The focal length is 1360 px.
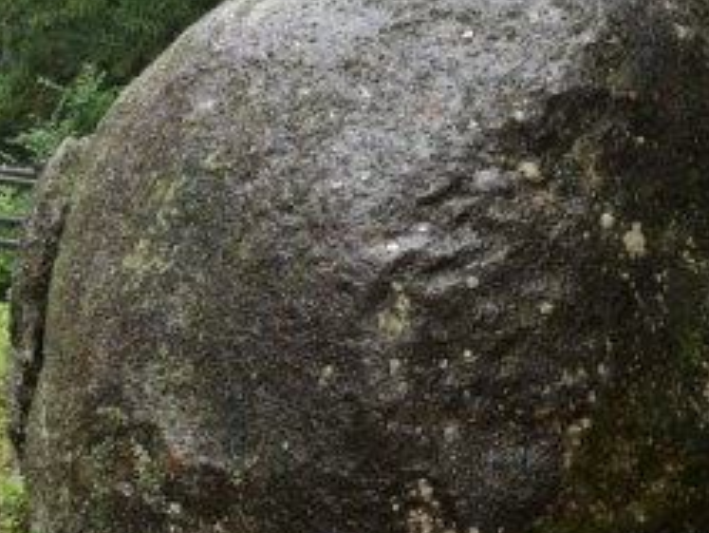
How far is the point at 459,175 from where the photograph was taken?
341 centimetres

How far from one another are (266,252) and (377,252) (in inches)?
12.8

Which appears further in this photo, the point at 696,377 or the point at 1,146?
the point at 1,146

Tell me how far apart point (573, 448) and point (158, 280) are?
1236 mm

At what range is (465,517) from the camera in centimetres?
329

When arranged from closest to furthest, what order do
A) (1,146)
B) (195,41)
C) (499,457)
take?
(499,457) → (195,41) → (1,146)

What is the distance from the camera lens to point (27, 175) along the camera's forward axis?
420 inches

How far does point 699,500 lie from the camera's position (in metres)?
3.50

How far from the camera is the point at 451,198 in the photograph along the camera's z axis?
134 inches

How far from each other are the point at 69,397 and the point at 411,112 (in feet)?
4.36

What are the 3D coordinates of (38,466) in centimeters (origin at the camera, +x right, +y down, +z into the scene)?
(-99, 63, 433)

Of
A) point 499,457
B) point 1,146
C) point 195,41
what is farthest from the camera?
point 1,146

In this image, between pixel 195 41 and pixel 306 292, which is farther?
pixel 195 41

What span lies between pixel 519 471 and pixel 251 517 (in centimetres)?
70

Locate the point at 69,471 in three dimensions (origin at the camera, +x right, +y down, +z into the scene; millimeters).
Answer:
(-812, 587, 3941)

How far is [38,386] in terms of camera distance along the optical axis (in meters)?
4.56

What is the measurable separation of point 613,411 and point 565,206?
529 millimetres

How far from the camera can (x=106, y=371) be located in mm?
3835

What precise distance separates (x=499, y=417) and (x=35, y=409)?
1.75 metres

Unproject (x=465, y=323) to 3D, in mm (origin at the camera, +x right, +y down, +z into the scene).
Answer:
(273, 140, 3327)

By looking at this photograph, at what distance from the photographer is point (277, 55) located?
3.80m

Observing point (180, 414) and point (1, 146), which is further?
point (1, 146)

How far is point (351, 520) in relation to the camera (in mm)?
3360
